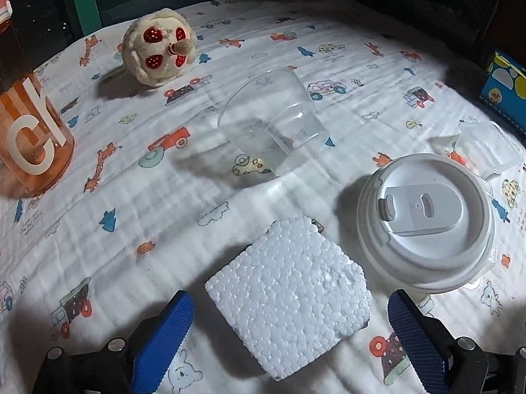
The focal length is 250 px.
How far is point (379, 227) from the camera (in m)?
0.13
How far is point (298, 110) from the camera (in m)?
0.13
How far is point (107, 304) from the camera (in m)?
0.12
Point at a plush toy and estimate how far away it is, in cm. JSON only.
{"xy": [159, 48], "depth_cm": 17.3}
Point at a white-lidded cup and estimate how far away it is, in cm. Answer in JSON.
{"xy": [424, 219], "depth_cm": 12.6}
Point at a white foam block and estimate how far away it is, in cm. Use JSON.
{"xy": [289, 304], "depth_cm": 10.5}
